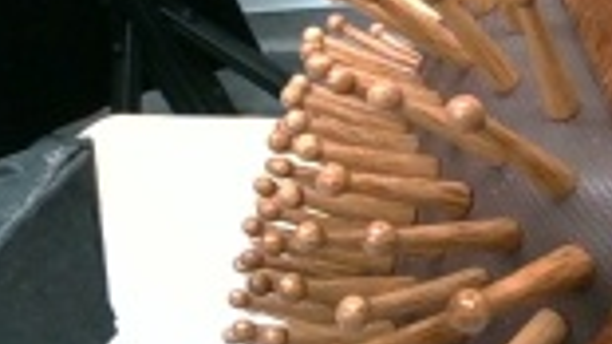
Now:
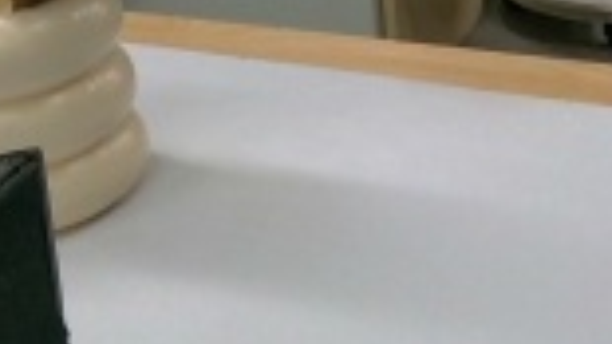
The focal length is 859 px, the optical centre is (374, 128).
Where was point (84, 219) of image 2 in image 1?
out of view
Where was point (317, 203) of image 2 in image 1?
out of view
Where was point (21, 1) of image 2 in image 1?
out of view
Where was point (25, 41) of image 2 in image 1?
out of view
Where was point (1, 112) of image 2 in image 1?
out of view
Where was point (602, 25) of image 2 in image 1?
out of view
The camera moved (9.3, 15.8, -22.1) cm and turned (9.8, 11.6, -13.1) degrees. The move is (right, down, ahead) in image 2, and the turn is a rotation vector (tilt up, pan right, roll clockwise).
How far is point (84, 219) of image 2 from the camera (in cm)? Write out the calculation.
In image 1: out of view, so can't triangulate
Depth: about 37.6 cm
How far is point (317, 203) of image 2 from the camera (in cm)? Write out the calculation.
In image 1: out of view, so can't triangulate
Depth: about 38.4 cm
